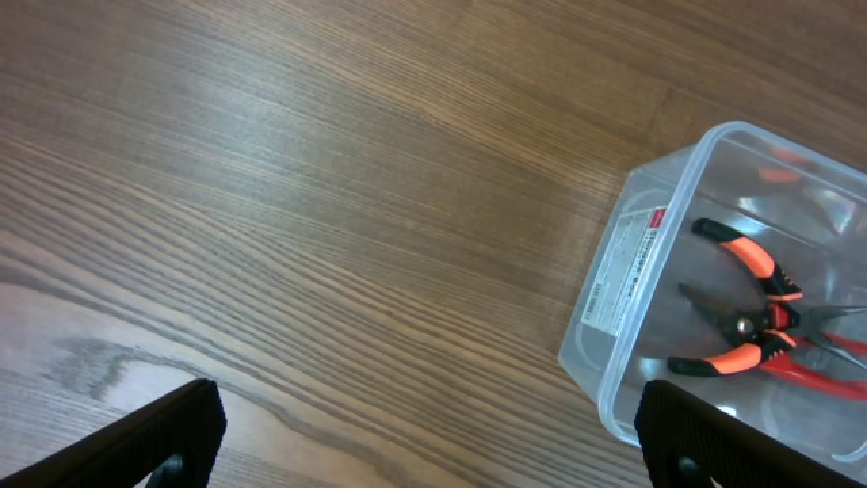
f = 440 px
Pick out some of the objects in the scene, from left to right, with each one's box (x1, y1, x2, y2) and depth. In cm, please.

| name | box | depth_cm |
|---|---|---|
| clear plastic bin | [559, 122, 867, 483] | 34.3 |
| orange and black pliers | [668, 218, 867, 400] | 32.0 |

